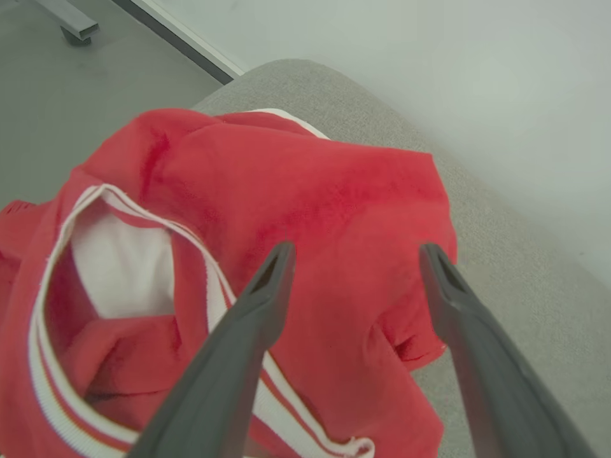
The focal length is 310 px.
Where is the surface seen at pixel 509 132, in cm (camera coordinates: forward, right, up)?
(41.9, 30.1, 14.4)

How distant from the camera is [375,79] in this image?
0.475 meters

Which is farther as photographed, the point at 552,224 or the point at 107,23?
the point at 107,23

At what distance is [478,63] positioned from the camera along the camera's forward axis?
383mm

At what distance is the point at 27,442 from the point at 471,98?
20.96 inches

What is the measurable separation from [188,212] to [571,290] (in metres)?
0.408

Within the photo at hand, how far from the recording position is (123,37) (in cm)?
74.0

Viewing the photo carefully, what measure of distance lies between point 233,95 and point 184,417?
294 millimetres

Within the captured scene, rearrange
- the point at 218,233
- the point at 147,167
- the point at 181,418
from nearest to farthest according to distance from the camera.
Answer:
1. the point at 181,418
2. the point at 218,233
3. the point at 147,167

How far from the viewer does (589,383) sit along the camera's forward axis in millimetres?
258

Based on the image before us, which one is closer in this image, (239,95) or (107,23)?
(239,95)

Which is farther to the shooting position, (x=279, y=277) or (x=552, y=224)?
(x=552, y=224)

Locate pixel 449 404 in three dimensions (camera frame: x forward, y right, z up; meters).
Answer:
(0.207, 0.106, -0.131)

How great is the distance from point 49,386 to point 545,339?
14.39 inches

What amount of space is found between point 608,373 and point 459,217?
23.8 cm

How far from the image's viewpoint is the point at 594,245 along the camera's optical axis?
45.9 cm

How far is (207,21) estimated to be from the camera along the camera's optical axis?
564 millimetres

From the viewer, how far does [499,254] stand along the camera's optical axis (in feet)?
0.972

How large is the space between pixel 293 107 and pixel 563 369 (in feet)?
1.219

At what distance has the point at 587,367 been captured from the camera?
0.266m

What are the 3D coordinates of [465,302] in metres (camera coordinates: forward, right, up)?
(0.074, 0.041, -0.019)

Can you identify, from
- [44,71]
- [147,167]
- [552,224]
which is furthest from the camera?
[44,71]

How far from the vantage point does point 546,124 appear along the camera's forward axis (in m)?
0.385
